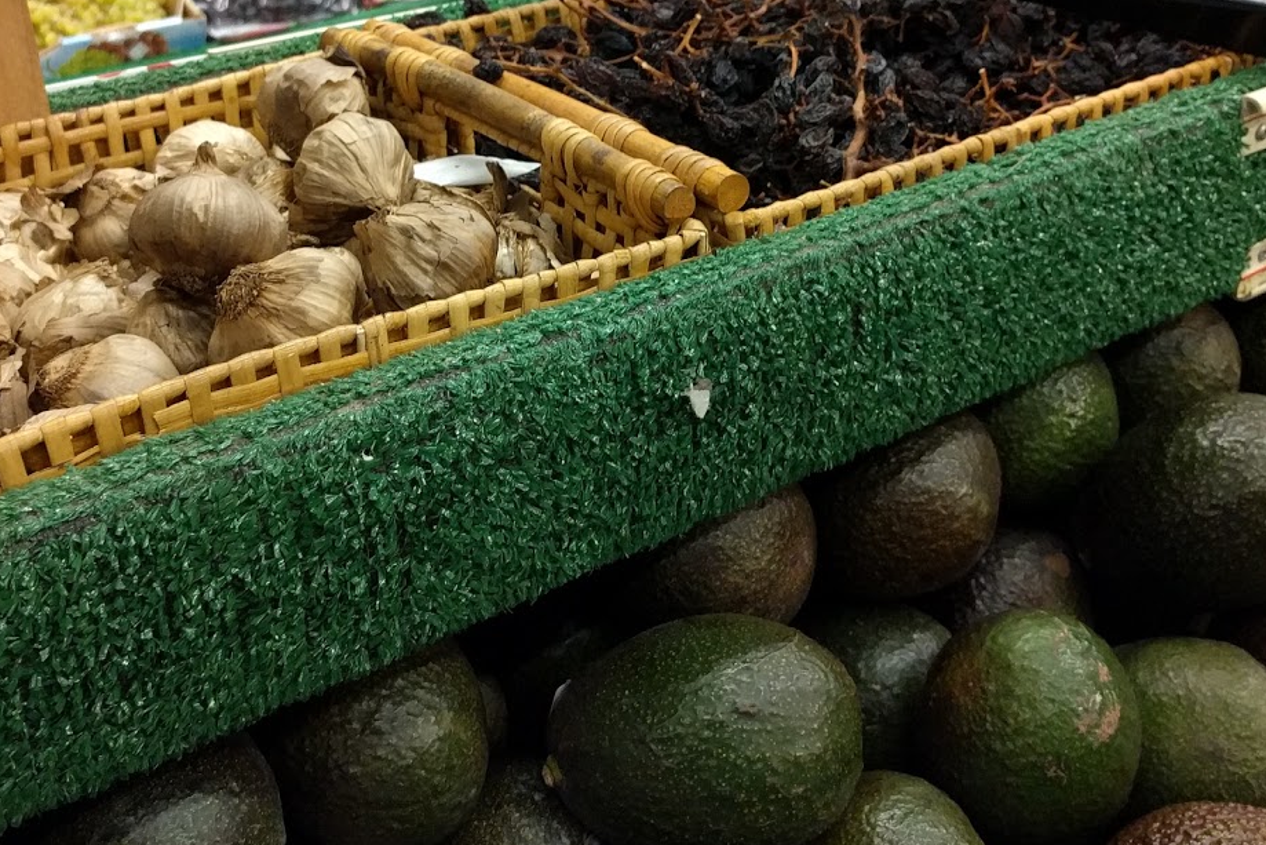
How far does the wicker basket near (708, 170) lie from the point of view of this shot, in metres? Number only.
0.735
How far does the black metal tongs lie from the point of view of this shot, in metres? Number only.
0.880
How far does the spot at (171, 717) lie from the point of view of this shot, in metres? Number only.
0.622
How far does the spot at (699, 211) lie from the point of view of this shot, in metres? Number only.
0.754
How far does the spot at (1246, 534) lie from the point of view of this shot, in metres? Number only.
0.776
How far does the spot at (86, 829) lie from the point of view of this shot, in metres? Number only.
0.632
